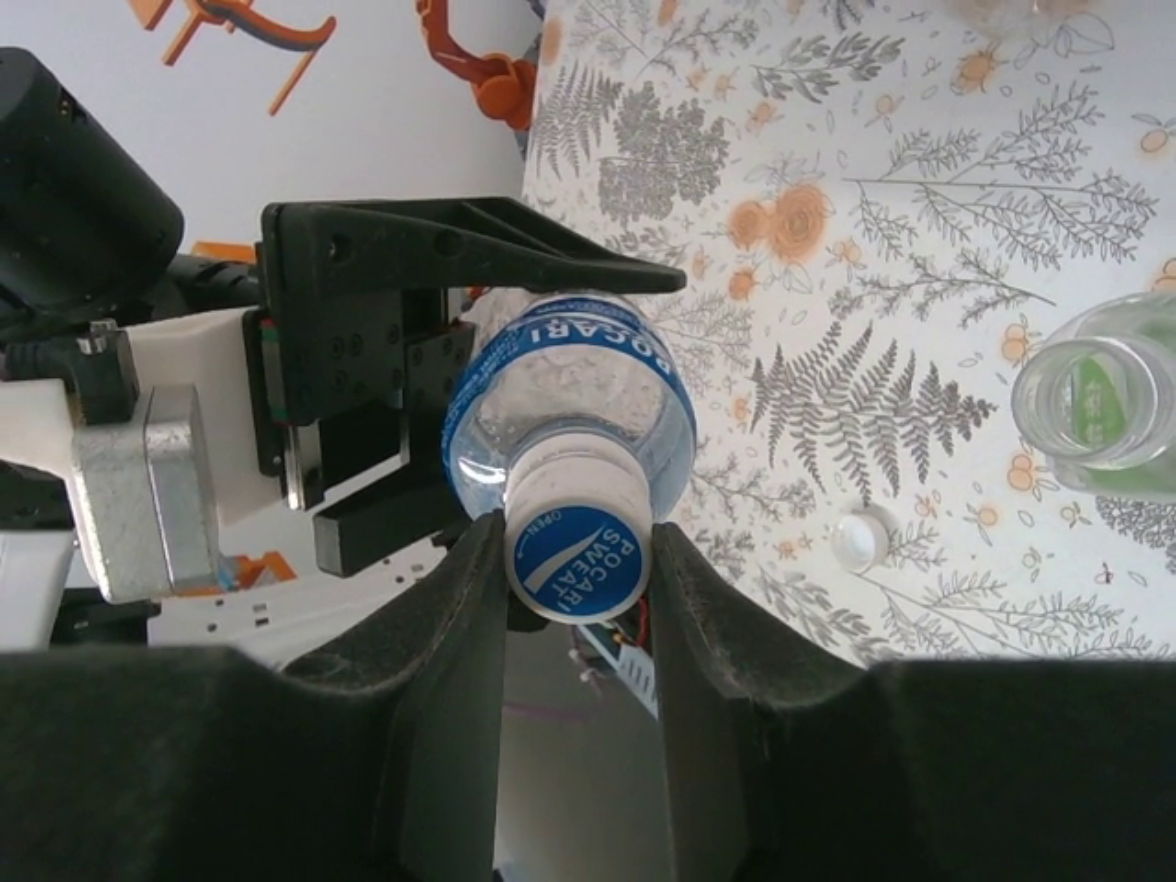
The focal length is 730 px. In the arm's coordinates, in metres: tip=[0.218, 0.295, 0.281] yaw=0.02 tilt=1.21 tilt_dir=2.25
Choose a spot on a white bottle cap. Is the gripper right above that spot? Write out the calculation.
White bottle cap: at (577, 487)
Spot straight below the gripper: (1148, 473)
Error right in the image ≈ 0.015 m, after correcting for the viewing angle (in raw pixels, the point is left of the landing spot)
Error up in the image ≈ 0.011 m
Image right, in the arm's axes = (cos(yaw), sin(yaw)) = (cos(0.02), sin(0.02)) = (1.000, 0.020)
Image up, in the arm's axes = (-sin(yaw), cos(yaw)) = (-0.020, 1.000)
Move = error right * image right + error up * image up = 0.015 * (1.000, 0.020) + 0.011 * (-0.020, 1.000) = (0.015, 0.011) m
Goal = tip + move = (0.218, 0.295) + (0.015, 0.011) = (0.233, 0.306) m
Length of the move = sqrt(0.015^2 + 0.011^2) = 0.019 m
Lined up (within 0.02 m)? 0.019 < 0.02, so yes
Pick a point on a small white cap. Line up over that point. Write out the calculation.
Small white cap: at (859, 537)
Spot straight below the gripper: (1148, 473)
Error right in the image ≈ -0.135 m
Error up in the image ≈ -0.046 m
Image right, in the arm's axes = (cos(yaw), sin(yaw)) = (cos(0.02), sin(0.02)) = (1.000, 0.020)
Image up, in the arm's axes = (-sin(yaw), cos(yaw)) = (-0.020, 1.000)
Move = error right * image right + error up * image up = -0.135 * (1.000, 0.020) + (-0.046) * (-0.020, 1.000) = (-0.134, -0.049) m
Goal = tip + move = (0.218, 0.295) + (-0.134, -0.049) = (0.084, 0.246) m
Length of the move = sqrt((-0.134)^2 + (-0.049)^2) = 0.143 m
Already lined up (within 0.02 m)? 0.143 >= 0.02, so no
